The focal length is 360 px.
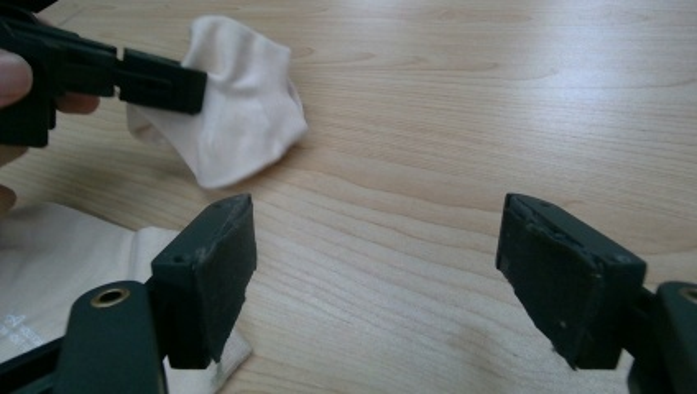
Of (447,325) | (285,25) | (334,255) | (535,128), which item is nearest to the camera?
(447,325)

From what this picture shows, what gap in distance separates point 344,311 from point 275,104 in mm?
119

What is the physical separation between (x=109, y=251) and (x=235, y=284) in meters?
0.142

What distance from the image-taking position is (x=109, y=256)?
18.5 cm

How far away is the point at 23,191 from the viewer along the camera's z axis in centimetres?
23.6

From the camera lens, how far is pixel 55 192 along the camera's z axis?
228 millimetres

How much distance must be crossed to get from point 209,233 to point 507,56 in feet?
0.732

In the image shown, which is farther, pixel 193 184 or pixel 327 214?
pixel 193 184

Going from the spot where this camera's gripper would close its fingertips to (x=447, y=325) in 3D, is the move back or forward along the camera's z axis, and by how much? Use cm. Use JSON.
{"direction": "forward", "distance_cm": 2.4}

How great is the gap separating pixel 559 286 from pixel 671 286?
0.69 inches

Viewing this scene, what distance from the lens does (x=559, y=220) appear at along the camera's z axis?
79 mm

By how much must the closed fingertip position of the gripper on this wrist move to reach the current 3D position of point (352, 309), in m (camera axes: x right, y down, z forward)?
(-0.007, 0.040, 0.035)

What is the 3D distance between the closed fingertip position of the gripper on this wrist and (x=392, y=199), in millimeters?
66

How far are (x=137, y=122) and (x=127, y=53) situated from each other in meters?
0.043

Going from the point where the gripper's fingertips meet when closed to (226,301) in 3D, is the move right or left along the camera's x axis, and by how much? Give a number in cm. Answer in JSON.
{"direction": "left", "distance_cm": 3.6}

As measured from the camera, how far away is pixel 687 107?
0.583 ft

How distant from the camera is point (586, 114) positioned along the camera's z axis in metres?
0.187

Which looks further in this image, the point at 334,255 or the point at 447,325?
the point at 334,255

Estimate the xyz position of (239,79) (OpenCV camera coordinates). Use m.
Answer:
(-0.060, -0.064, 0.195)

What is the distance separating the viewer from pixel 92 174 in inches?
9.15

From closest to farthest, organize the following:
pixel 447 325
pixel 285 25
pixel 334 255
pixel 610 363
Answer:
pixel 610 363 < pixel 447 325 < pixel 334 255 < pixel 285 25

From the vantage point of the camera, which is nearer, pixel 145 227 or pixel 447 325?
pixel 447 325

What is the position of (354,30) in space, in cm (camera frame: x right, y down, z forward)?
(0.5, -13.1, 28.1)

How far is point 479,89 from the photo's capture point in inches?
8.43

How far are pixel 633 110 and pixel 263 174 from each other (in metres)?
0.199

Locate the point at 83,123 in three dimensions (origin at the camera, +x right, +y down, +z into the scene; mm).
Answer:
(-203, -56, 272)

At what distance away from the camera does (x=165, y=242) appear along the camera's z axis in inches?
7.27
